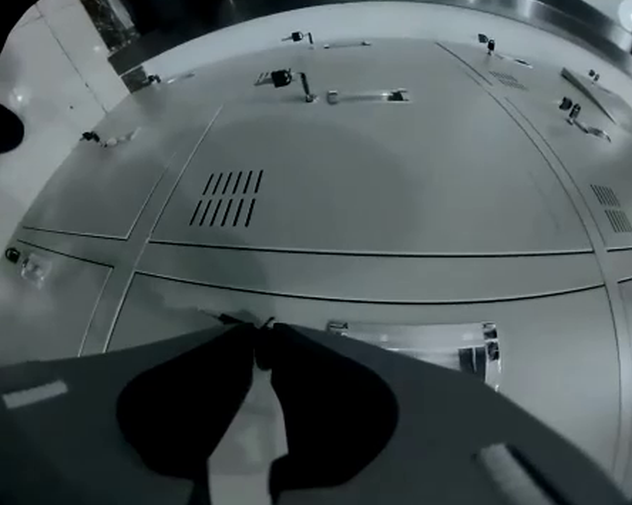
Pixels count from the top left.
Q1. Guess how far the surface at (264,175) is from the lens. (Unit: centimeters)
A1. 19.3 cm

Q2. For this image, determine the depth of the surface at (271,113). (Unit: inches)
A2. 9.6 in

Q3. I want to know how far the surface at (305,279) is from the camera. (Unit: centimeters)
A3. 15.0 cm

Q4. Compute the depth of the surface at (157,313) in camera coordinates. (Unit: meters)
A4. 0.138 m

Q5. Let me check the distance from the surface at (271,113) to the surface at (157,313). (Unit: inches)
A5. 10.6 in

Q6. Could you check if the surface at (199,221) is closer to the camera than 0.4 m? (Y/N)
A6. Y

